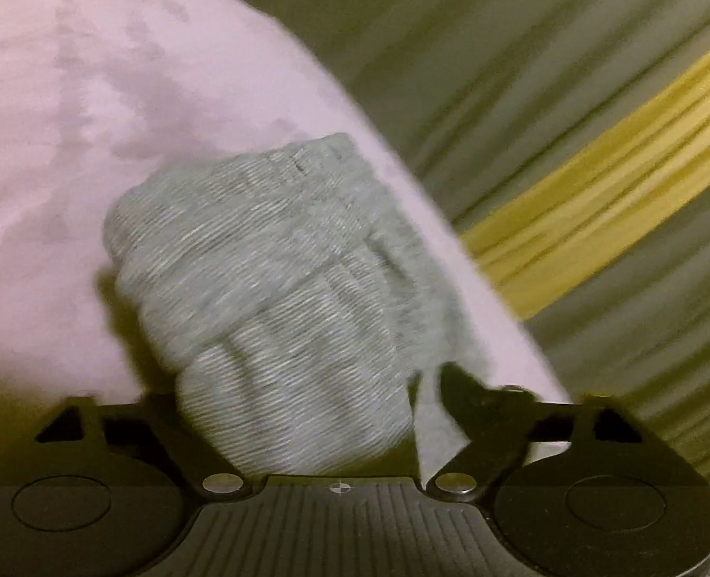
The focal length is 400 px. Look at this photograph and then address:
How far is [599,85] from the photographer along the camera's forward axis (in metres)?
0.833

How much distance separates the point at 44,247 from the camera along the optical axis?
3.88 inches

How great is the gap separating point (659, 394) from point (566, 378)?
416 mm

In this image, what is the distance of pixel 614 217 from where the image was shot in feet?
3.208

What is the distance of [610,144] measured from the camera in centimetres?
90.0

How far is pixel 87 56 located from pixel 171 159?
0.082 metres

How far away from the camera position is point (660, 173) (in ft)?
2.833

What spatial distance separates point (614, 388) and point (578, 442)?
1.455 m

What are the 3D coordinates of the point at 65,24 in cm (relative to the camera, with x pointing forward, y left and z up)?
(13.6, 16.1, 14.7)

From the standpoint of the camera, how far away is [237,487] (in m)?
0.060

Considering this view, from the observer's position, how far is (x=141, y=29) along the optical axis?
7.30 inches

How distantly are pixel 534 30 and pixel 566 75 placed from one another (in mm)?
153

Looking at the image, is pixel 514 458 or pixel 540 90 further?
pixel 540 90

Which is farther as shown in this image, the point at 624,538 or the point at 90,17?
the point at 90,17

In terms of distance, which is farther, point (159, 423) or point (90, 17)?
point (90, 17)

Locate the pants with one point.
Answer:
(279,294)

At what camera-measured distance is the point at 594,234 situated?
102.5cm

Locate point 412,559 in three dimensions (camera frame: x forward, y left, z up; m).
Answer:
(0.046, -0.008, -0.039)
